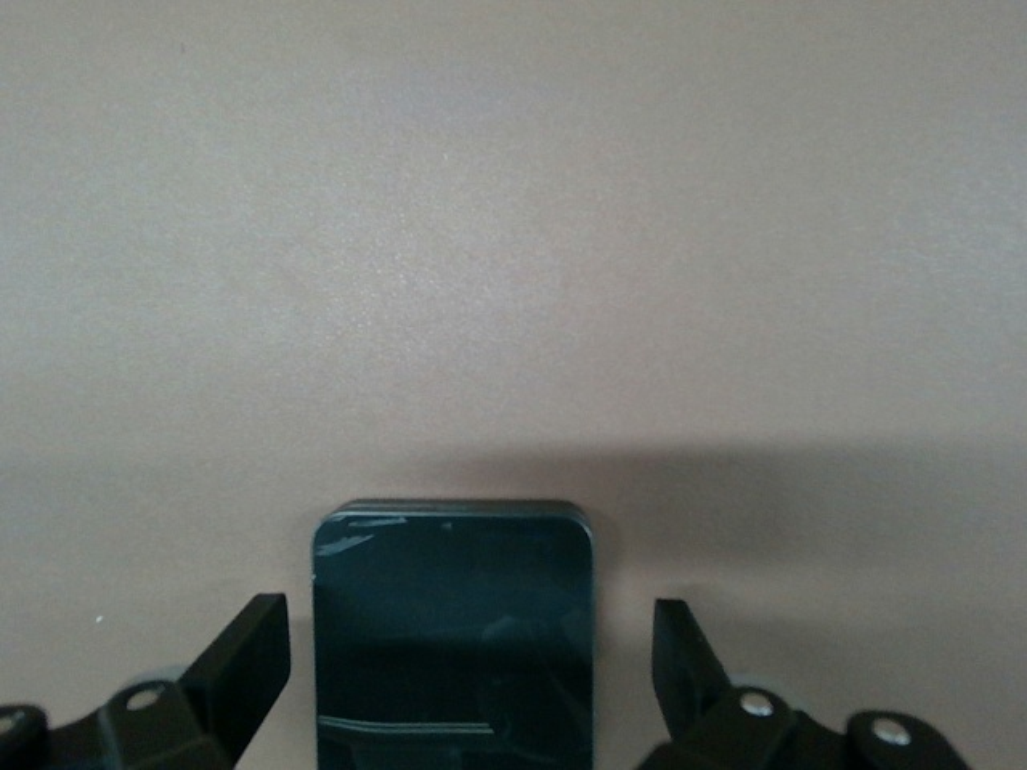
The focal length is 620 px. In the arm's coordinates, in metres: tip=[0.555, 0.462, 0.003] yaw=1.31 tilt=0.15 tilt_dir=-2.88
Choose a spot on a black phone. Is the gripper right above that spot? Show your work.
Black phone: at (453, 644)
Where the gripper would land: (476, 613)
Offset right in the image ≈ -0.005 m
Offset up in the image ≈ -0.004 m
Image right, in the arm's axes = (cos(yaw), sin(yaw)) = (cos(1.31), sin(1.31)) = (0.258, 0.966)
Image up, in the arm's axes = (-sin(yaw), cos(yaw)) = (-0.966, 0.258)
Move = offset right × image right + offset up × image up = -0.005 × (0.258, 0.966) + (-0.004) × (-0.966, 0.258) = (0.003, -0.006) m
Goal = tip + move = (0.555, 0.462) + (0.003, -0.006) = (0.558, 0.456) m
Distance to move = √(0.003² + (-0.006)²) = 0.007 m
Lined up (within 0.02 m)? 0.007 < 0.02, so yes
